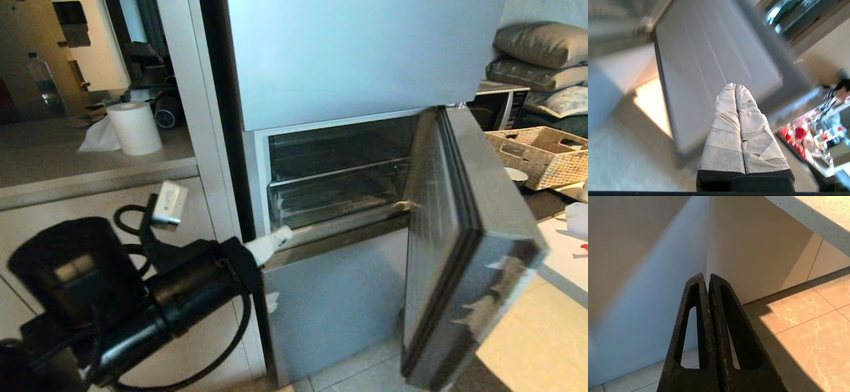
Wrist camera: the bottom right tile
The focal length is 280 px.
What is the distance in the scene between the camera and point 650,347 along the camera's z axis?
3.772 feet

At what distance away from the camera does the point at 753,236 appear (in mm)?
1146

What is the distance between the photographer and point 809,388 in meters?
1.287

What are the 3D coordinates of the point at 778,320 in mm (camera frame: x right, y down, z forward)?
(299, 138, 1526)

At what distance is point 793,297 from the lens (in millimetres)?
1657

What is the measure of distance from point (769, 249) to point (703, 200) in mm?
516

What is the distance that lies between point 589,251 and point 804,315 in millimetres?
1175

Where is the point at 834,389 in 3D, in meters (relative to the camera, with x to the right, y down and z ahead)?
(0.488, 0.411, 1.302)

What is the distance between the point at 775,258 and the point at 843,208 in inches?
29.26

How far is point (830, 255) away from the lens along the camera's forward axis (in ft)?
5.022

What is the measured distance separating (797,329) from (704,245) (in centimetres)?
79.1

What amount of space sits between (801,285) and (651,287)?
1.065m

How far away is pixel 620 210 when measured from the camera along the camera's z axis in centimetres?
70.0

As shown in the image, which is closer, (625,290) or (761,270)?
(625,290)

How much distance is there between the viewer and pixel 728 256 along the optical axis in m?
1.149

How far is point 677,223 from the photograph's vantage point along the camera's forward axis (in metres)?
0.818

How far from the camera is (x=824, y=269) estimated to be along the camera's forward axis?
160.3cm

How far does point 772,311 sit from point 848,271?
0.601 metres

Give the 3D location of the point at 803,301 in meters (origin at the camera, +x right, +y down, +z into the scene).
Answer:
(0.457, 0.041, 1.642)

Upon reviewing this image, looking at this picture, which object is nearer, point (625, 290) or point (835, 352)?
point (625, 290)
